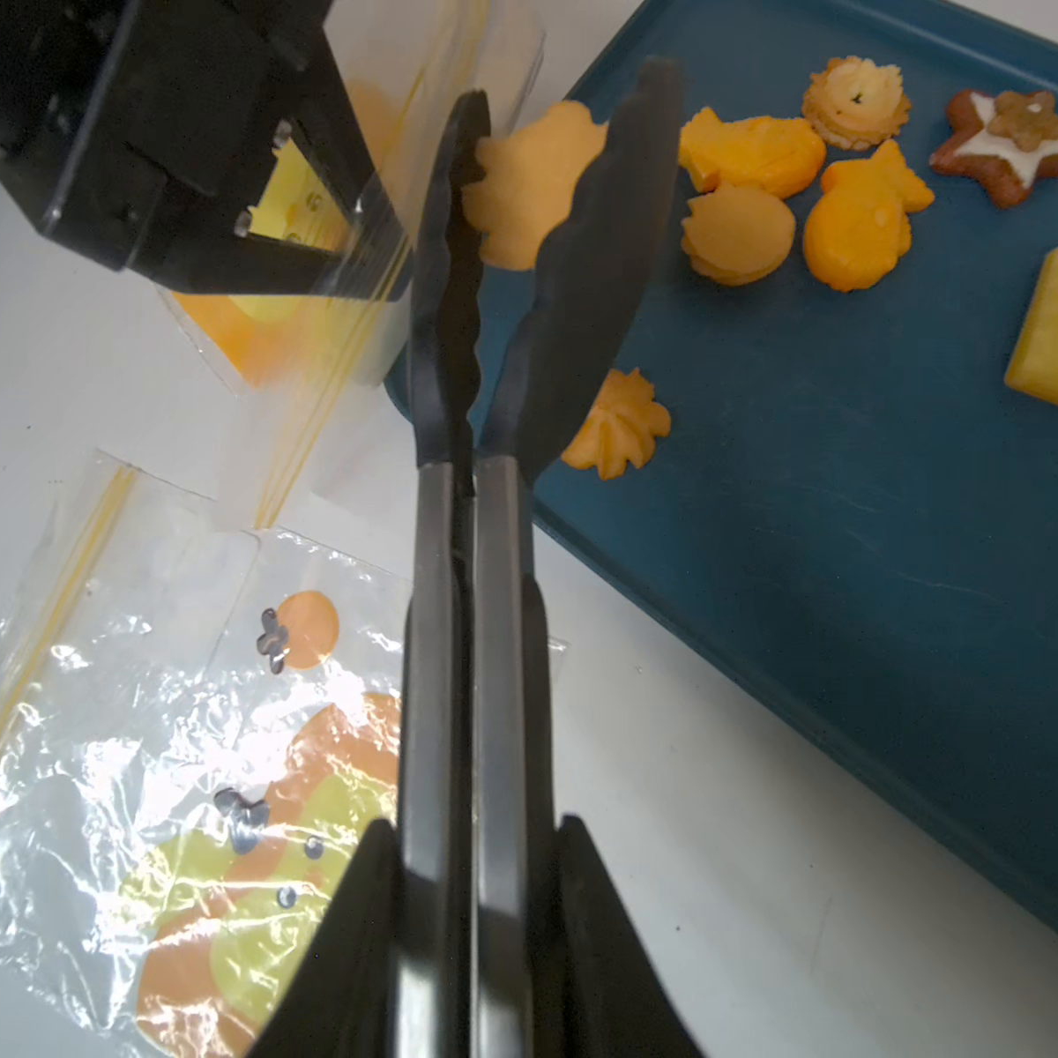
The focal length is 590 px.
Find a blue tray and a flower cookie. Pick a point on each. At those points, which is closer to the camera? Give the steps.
Blue tray: pixel (995, 585), depth ≈ 20.2 cm
Flower cookie: pixel (1008, 148), depth ≈ 22.7 cm
Depths: 20.2 < 22.7
Answer: blue tray
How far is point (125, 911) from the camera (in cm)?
21.7
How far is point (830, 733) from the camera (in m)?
0.20
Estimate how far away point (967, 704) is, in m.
0.20
